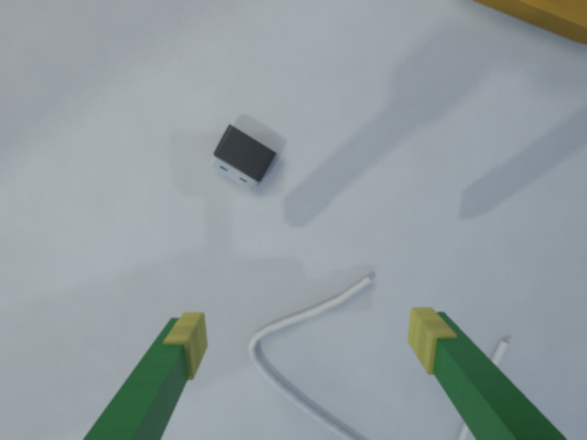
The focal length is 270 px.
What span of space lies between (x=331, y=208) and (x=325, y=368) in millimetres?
112

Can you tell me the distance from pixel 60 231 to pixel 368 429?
24.6 cm

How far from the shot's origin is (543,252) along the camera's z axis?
0.175m

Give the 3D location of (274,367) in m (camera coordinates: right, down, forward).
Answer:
(-0.013, 0.101, 0.187)

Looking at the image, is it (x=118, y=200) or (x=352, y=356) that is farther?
(x=352, y=356)

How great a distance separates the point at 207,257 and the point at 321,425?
0.151 meters

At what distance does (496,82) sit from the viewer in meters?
0.151

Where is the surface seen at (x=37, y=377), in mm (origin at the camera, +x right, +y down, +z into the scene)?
(-170, 105, 182)

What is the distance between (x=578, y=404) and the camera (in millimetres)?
205

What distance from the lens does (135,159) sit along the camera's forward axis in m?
0.153

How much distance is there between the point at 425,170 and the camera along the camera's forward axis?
0.160 metres

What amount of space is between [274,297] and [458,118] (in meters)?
0.151

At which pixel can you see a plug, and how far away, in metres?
(241, 158), 0.146 metres

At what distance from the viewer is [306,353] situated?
186 mm

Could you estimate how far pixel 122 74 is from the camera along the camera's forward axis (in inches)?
5.64

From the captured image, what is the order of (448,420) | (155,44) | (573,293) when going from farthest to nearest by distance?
(448,420) > (573,293) > (155,44)

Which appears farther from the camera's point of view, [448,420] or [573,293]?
[448,420]

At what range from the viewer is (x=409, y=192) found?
6.42 inches
